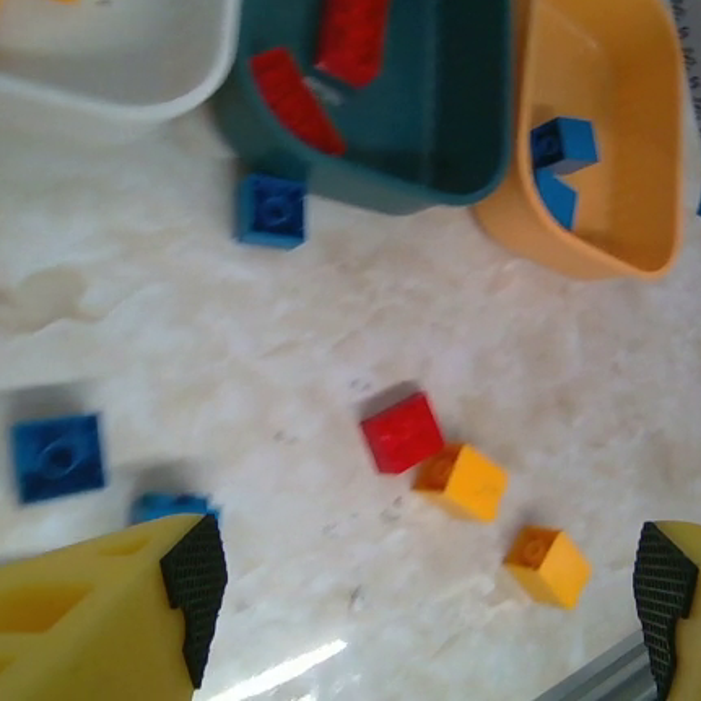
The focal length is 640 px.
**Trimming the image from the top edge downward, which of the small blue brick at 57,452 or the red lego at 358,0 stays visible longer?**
the small blue brick

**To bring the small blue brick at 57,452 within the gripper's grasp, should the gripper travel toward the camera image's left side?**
yes

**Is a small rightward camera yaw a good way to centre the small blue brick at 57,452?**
no

